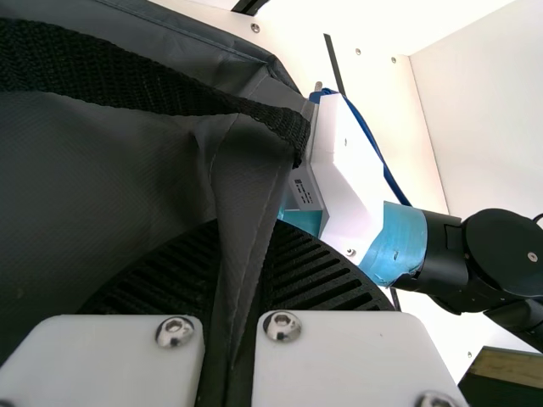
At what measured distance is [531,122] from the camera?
602 mm

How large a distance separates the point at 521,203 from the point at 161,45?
68.6 cm

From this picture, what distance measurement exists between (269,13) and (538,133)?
528mm

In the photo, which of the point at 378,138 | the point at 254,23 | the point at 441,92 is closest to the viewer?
the point at 254,23

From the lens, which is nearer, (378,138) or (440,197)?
(378,138)

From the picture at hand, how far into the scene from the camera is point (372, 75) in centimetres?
62.7

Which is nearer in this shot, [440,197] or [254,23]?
[254,23]

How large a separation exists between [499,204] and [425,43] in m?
0.370

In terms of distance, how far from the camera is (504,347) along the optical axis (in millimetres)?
708

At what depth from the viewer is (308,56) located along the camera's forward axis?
1.679ft

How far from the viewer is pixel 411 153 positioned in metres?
0.670

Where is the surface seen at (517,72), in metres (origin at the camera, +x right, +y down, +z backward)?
(0.458, -0.234, -0.610)

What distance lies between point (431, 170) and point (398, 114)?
152mm

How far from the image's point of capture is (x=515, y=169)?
630 mm

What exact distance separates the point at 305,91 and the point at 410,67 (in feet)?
1.247

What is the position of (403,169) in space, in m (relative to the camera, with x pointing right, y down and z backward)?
(0.255, -0.056, -0.637)

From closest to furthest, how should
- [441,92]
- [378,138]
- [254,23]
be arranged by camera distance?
[254,23] → [378,138] → [441,92]

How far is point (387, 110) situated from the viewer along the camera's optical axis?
0.637 metres

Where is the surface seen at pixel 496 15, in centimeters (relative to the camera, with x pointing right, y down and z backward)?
(43.0, -34.9, -62.6)

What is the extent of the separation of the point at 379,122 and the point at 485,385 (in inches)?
85.26

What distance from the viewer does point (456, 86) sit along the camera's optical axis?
0.685 m

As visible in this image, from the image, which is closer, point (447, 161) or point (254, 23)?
point (254, 23)

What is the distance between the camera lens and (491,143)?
653 mm
